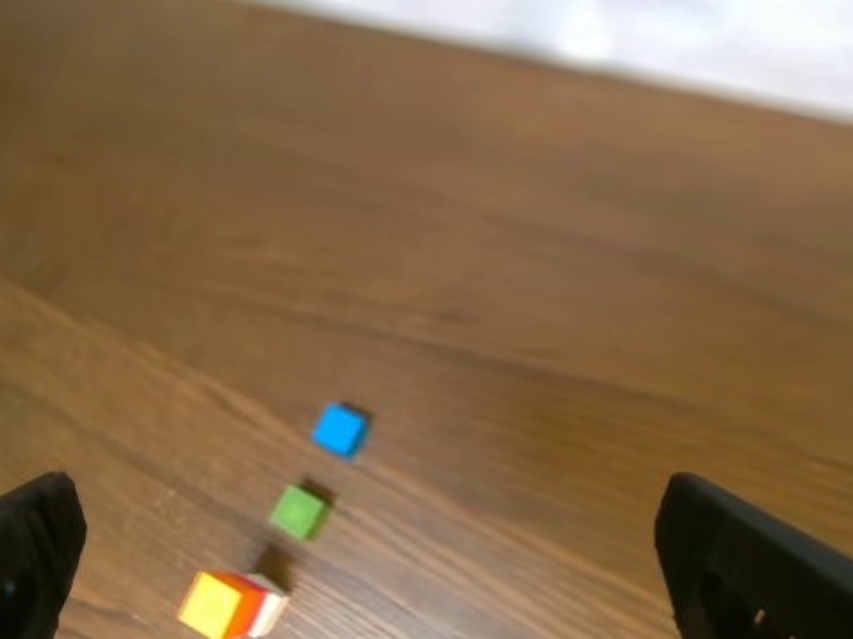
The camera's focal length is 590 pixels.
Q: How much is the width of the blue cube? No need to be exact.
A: Roughly 3 cm
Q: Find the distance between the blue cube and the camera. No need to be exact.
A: Roughly 39 cm
